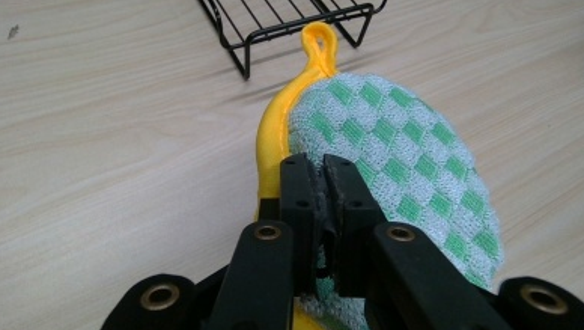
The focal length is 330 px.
The estimated depth of the pot holder at pixel (389, 158) from the camera is 5 inches.
Given the surface at (553, 124) and the surface at (229, 297), the farther one from the lens is the surface at (553, 124).
The surface at (518, 76) sits 12 inches from the camera.
In this image, the depth of the surface at (374, 134) is roughly 6 inches.
The camera depth at the surface at (419, 39) is 12 inches.
